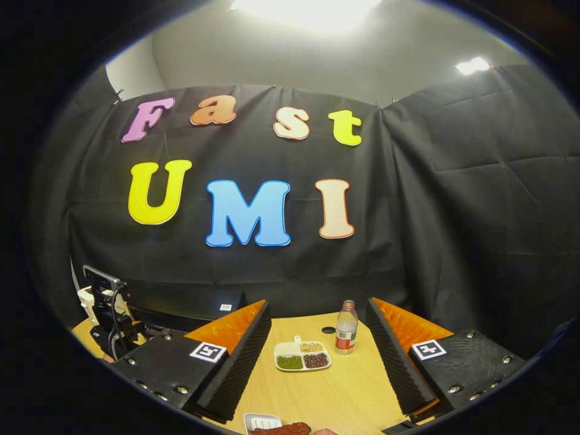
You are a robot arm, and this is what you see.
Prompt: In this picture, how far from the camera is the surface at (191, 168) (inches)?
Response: about 28 inches

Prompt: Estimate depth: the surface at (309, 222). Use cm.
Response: about 78 centimetres

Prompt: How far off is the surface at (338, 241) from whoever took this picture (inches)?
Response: about 31 inches

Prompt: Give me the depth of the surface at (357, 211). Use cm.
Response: about 82 centimetres

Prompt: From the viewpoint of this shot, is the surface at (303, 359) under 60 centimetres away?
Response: yep

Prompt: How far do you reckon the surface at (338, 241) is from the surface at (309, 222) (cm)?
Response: about 16 centimetres

